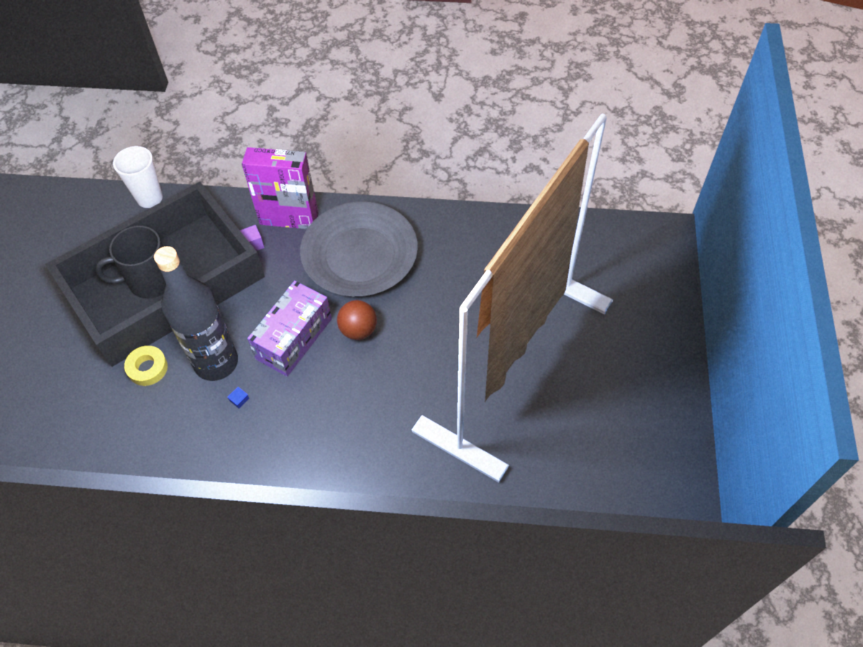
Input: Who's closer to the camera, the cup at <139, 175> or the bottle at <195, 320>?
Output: Comparing the cup at <139, 175> and the bottle at <195, 320>, the smaller distance from the camera belongs to the bottle.
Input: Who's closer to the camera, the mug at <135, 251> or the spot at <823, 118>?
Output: Comparing the mug at <135, 251> and the spot at <823, 118>, the smaller distance from the camera belongs to the mug at <135, 251>.
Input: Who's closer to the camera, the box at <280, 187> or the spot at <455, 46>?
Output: Comparing the box at <280, 187> and the spot at <455, 46>, the smaller distance from the camera belongs to the box at <280, 187>.
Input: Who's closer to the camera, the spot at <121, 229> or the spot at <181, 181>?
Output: Comparing the spot at <121, 229> and the spot at <181, 181>, the smaller distance from the camera belongs to the spot at <121, 229>.
